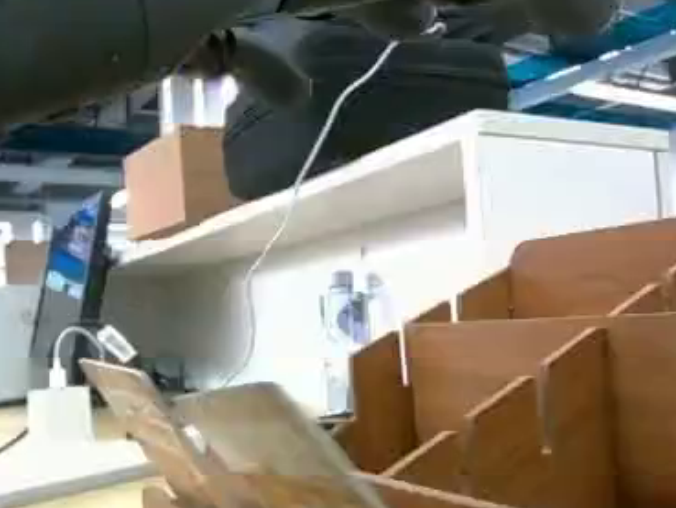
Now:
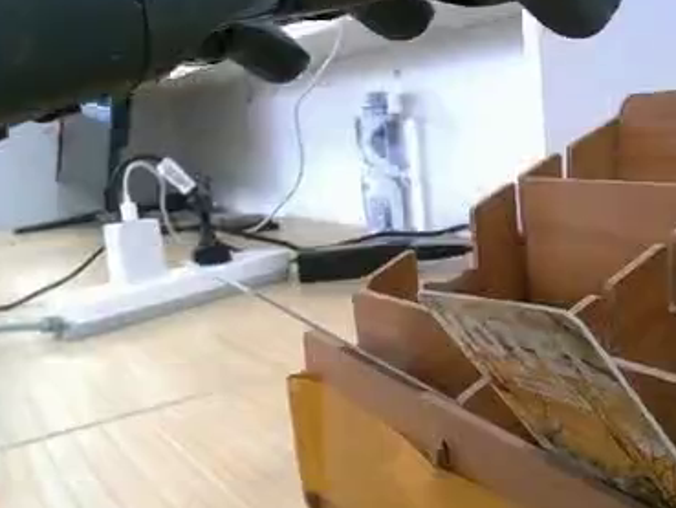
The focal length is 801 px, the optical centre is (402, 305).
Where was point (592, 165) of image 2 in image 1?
[493, 313]
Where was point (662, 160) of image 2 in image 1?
[563, 305]
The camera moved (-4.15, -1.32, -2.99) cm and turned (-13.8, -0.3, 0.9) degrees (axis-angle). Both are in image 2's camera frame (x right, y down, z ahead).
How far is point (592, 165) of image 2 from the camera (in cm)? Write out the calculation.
In image 1: (493, 313)
Lens distortion: small
Without the rotation = (493, 313) rotated by (13.8, 0.3, -0.9) degrees = (498, 115)
Disparity in x = 498 - 592 = -94 px
Pixels from centre = 498 - 402 = 96 px
Depth = (focal length * move right - pixels from centre * move ahead) / disparity = (801 * (-4.15) - 96 * (-2.99)) / (-94) = (-3324.15 - (-287.04)) / (-94) = -3037.11 / (-94) = 32.3 cm
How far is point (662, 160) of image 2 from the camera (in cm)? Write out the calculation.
In image 1: (563, 305)
Lens distortion: small
Without the rotation = (563, 305) rotated by (13.8, 0.3, -0.9) degrees = (571, 105)
Disparity in x = 571 - 662 = -91 px
Pixels from centre = 571 - 402 = 169 px
Depth = (focal length * move right - pixels from centre * move ahead) / disparity = (801 * (-4.15) - 169 * (-2.99)) / (-91) = (-3324.15 - (-505.31)) / (-91) = -2818.84 / (-91) = 31.0 cm
